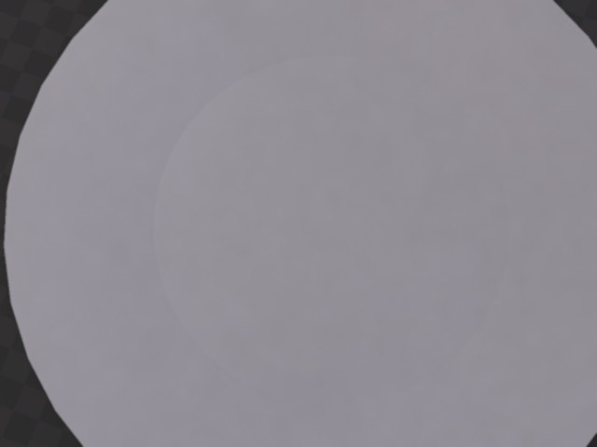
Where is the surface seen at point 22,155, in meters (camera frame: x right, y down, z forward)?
(-0.091, -0.023, 0.267)

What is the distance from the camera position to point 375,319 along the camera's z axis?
10.77 inches

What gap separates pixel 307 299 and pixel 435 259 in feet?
0.15

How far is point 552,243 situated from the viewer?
273 millimetres

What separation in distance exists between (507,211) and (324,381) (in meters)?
0.09

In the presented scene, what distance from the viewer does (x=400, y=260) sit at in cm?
27.7

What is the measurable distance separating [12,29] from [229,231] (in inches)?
4.37

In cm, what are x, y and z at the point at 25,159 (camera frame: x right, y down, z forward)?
(-9.0, -2.1, 26.7)

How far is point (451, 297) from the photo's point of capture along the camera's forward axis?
0.902ft

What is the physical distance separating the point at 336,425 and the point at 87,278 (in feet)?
0.31

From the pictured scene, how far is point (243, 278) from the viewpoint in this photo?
0.28 meters

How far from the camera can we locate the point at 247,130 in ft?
0.93

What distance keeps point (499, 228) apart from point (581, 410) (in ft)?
0.21

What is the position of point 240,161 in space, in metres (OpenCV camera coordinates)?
(-0.020, -0.022, 0.283)

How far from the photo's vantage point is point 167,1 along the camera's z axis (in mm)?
280

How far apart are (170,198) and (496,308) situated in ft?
0.39

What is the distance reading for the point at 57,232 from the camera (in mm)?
267

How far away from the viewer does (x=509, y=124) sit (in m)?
0.28
